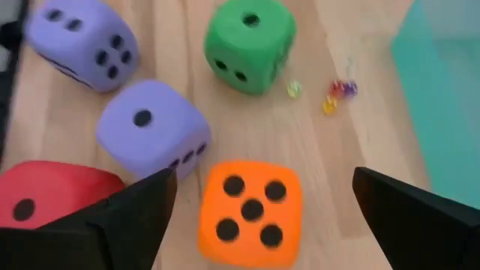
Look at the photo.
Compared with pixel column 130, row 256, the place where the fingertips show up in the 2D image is higher.
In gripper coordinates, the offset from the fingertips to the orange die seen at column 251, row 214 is 0.3 centimeters to the left, 6.4 centimeters down and 5.6 centimeters forward.
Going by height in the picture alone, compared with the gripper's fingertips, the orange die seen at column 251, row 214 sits lower.
